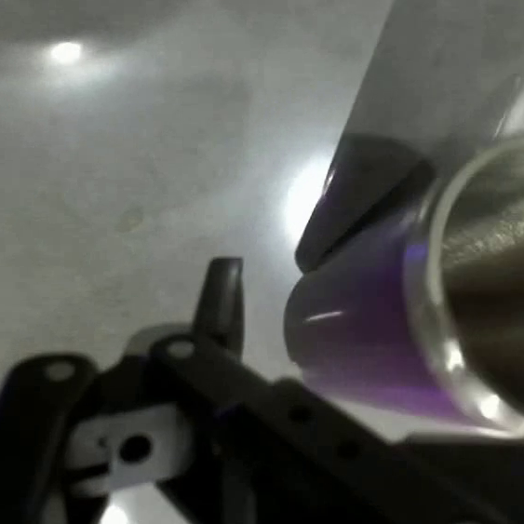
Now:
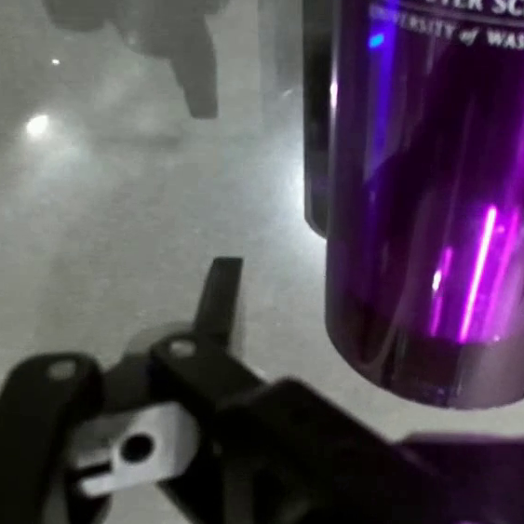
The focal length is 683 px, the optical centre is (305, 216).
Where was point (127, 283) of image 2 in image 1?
[95, 154]
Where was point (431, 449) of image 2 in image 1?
on the gripper
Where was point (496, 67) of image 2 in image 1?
moved
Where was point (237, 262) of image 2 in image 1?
on the gripper
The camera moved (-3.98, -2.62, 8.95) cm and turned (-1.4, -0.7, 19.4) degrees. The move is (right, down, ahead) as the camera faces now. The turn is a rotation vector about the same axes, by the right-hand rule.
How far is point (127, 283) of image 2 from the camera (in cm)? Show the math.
Same point in image 1: (95, 154)
Lens distortion: small
With the camera's turn undone = (95, 154) rotated by (1.4, 0.7, -19.4) degrees = (92, 210)
Disparity in y = 210 - 283 = -73 px
Pixels from centre = 210 - 216 = -6 px
Depth = (focal length * move down - pixels from centre * move ahead) / disparity = (683 * (-2.62) - (-6) * 8.95) / (-73) = (-1789.46 - (-53.7)) / (-73) = -1735.76 / (-73) = 23.8 cm
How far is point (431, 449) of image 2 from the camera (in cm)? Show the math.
Same point in image 1: it moves with the camera, so can't triangulate
Estimated depth ≈ 9.3 cm
